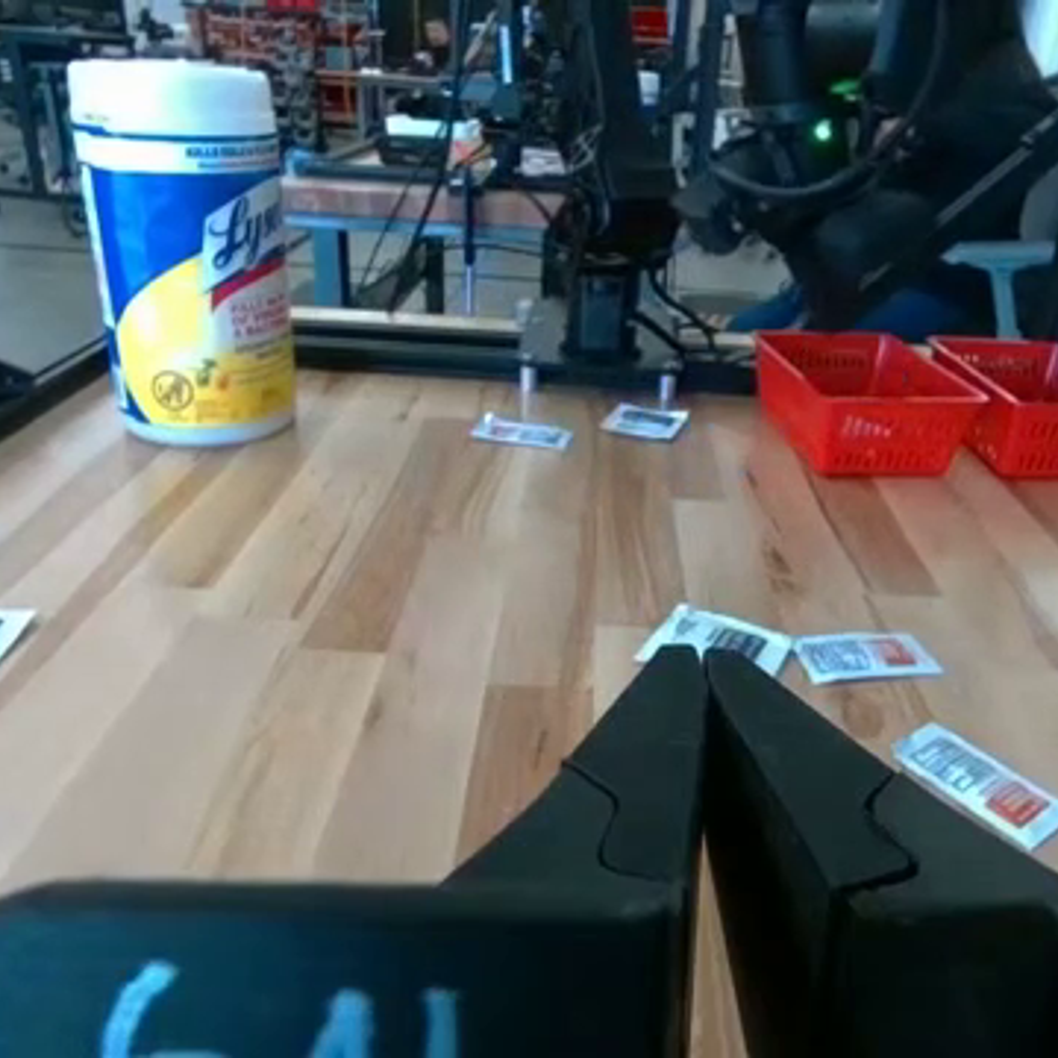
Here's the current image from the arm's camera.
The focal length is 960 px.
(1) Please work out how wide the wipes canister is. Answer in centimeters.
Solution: About 10.5 cm.
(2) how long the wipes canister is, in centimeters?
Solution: About 21.0 cm.
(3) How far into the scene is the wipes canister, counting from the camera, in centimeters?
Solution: About 50.1 cm.
